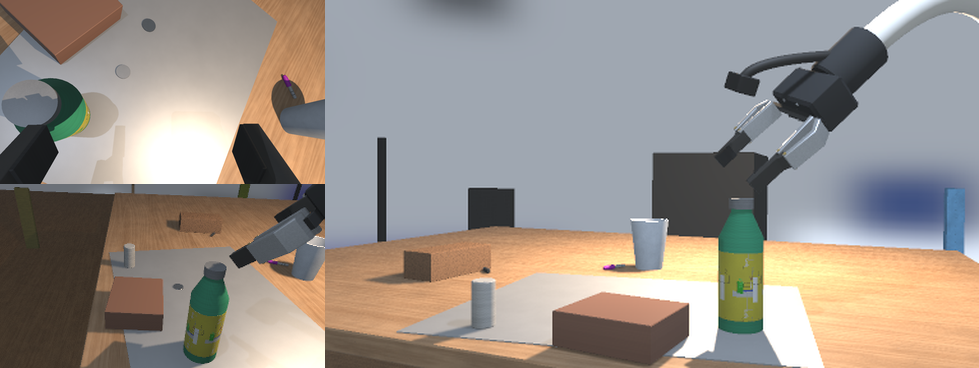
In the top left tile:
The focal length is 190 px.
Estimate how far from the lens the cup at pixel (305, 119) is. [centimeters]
I'd estimate 33.8 cm.
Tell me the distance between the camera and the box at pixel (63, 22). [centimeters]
I'd say 25.1 cm.
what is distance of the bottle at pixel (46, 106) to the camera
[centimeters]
The depth is 12.0 cm.
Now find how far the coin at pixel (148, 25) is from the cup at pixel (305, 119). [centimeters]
That's roughly 32.6 cm.
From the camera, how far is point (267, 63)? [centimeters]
Estimated at 40.9 cm.
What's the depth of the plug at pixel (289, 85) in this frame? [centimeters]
Around 40.7 cm.
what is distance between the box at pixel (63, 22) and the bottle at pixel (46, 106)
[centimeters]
Just about 17.5 cm.
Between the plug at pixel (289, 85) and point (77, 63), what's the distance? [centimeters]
They're about 42.1 cm apart.
